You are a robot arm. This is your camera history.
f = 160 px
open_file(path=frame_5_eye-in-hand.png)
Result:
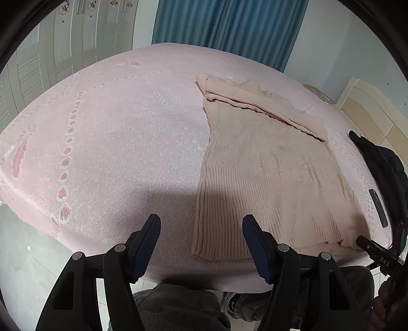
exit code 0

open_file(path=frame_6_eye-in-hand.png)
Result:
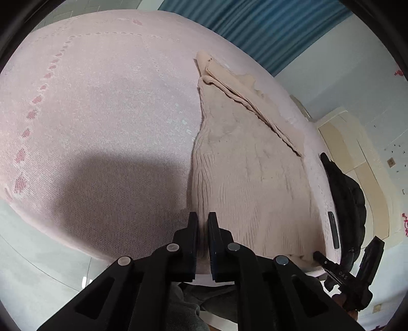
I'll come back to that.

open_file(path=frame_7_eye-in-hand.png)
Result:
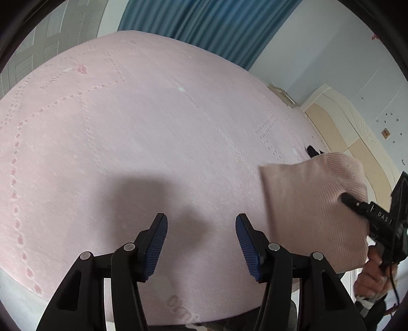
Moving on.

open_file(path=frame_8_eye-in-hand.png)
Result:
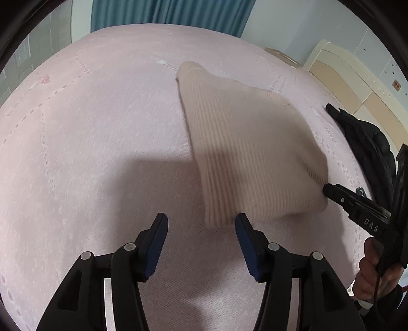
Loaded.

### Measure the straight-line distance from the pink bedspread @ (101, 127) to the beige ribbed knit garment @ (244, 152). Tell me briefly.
My estimate is 18.7 cm.

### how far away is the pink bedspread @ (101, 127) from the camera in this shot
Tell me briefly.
About 17.7 cm.

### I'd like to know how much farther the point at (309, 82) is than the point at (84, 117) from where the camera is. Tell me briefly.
Roughly 57.7 cm farther from the camera.

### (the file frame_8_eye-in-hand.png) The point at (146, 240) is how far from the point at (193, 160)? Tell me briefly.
Roughly 11.8 cm in a straight line.

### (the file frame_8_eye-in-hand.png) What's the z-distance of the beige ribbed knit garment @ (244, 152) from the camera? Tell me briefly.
14.8 cm or so.

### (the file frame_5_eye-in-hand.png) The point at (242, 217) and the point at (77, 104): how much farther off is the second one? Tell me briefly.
The point at (77, 104) sits 8.3 cm further back.

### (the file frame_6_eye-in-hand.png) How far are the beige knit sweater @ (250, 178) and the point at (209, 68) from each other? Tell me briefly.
Just about 22.9 cm.

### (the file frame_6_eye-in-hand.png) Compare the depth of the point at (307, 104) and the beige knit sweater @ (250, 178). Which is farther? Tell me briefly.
The point at (307, 104).

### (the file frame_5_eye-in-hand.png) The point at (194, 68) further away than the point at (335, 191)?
yep

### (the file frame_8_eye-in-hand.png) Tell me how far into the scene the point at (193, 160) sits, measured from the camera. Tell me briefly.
The camera is 18.3 cm from the point at (193, 160).

